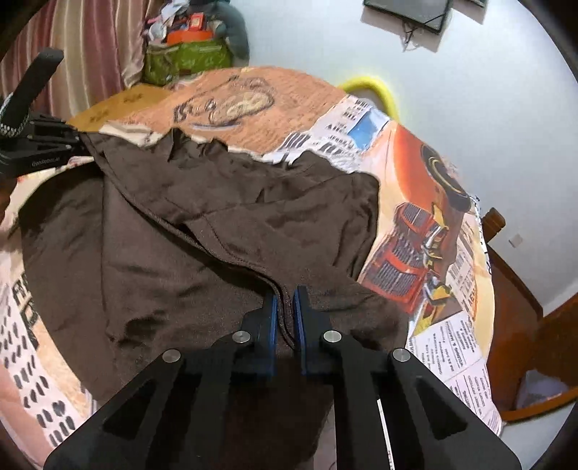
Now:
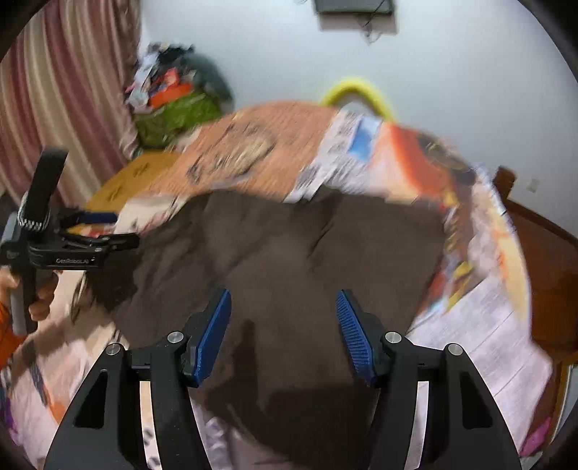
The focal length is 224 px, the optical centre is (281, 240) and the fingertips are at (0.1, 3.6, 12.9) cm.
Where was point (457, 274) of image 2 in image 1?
[434, 295]
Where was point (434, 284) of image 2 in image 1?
[410, 297]
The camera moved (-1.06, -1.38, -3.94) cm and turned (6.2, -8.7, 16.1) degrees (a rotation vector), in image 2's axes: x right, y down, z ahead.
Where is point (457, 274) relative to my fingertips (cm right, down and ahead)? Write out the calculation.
Match in image 1: (434, 295)
Lens distortion: too large to triangulate
Estimated depth ≈ 16.1 cm
Right of the camera ≈ 16.6 cm
Down from the camera ≈ 3.2 cm
Offset = (right, down, depth) − fingertips = (16.6, 3.2, 16.1) − (0.1, 3.6, 12.9) = (16.5, -0.4, 3.2) cm
Would the fingertips close on that exact spot? no
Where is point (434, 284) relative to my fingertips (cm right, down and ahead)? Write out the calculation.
Match in image 1: (410, 297)
Lens distortion: too large to triangulate
Estimated depth ≈ 16.0 cm
Right of the camera ≈ 13.4 cm
Down from the camera ≈ 3.8 cm
Offset = (right, down, depth) − fingertips = (13.4, 3.8, 16.0) − (0.1, 3.6, 12.9) = (13.3, 0.2, 3.1) cm
Would the fingertips close on that exact spot? no
